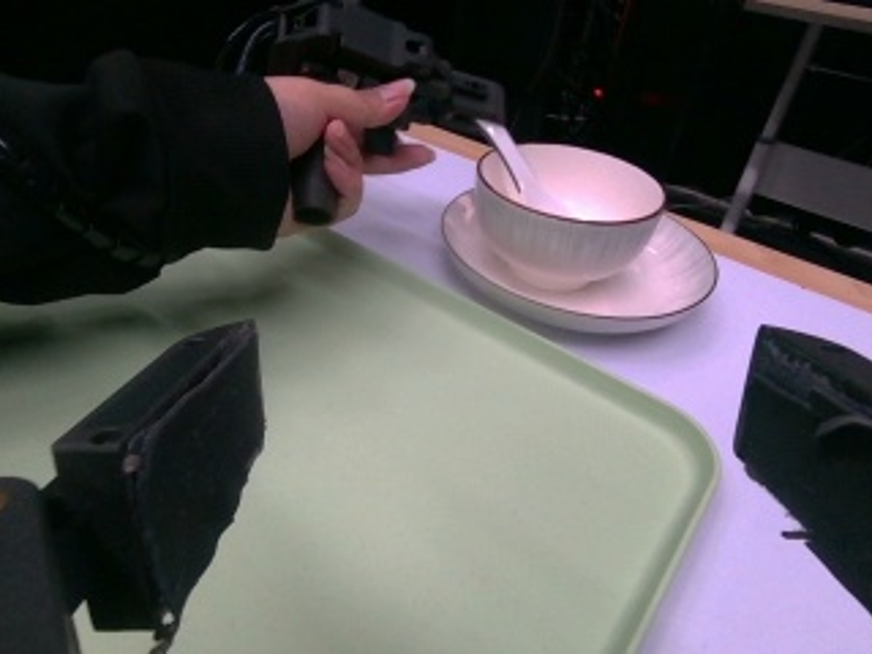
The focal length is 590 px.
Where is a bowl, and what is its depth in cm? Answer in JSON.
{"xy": [562, 249], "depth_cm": 32.5}
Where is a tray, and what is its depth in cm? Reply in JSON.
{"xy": [478, 491], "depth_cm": 25.0}
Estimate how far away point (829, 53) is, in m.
1.538
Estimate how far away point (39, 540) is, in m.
0.054
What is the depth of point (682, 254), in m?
0.395
